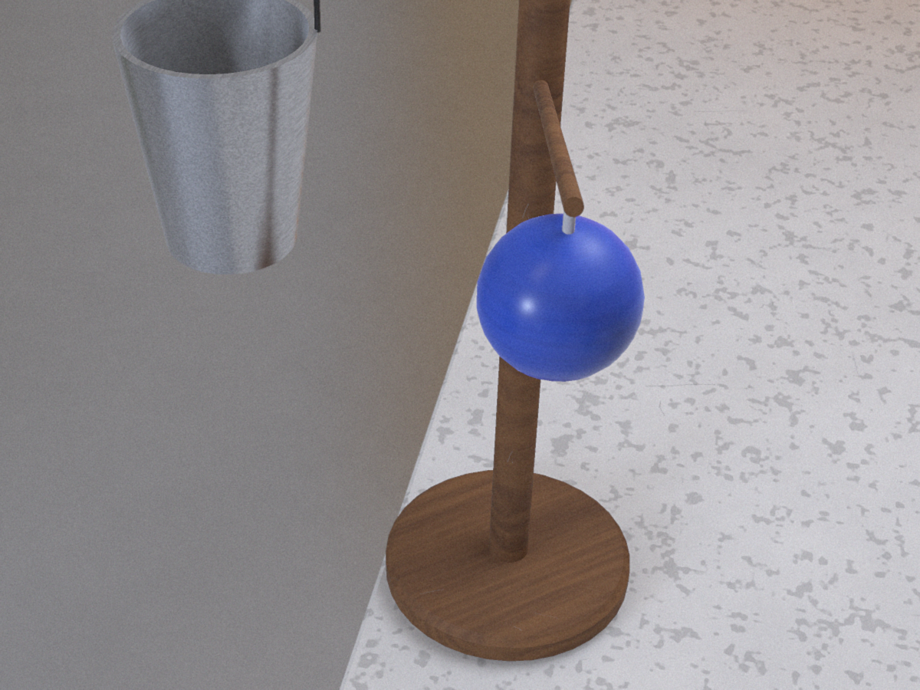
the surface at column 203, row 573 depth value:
60 inches
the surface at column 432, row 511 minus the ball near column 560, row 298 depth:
11 inches
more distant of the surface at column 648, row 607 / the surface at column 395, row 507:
the surface at column 395, row 507
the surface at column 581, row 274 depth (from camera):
15 inches
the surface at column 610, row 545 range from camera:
26 inches
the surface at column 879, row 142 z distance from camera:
37 inches
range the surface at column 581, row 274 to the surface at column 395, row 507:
49 inches
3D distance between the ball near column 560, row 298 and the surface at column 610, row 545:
12 inches
